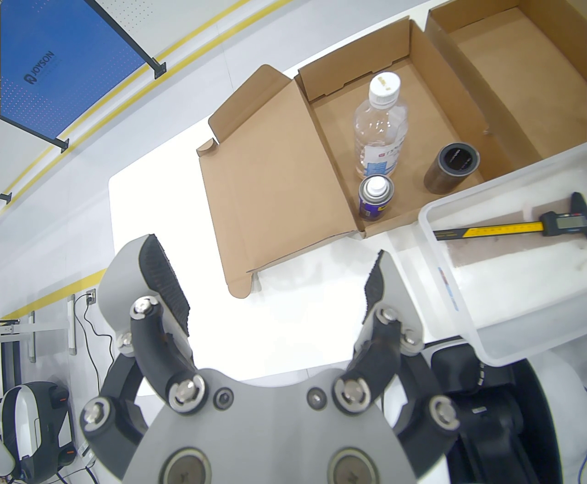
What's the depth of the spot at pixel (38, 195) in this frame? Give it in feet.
7.6 feet.

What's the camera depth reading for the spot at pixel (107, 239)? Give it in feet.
5.7 feet.

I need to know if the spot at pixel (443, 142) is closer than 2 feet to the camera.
Yes.

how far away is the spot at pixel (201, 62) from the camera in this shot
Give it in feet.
5.8 feet.

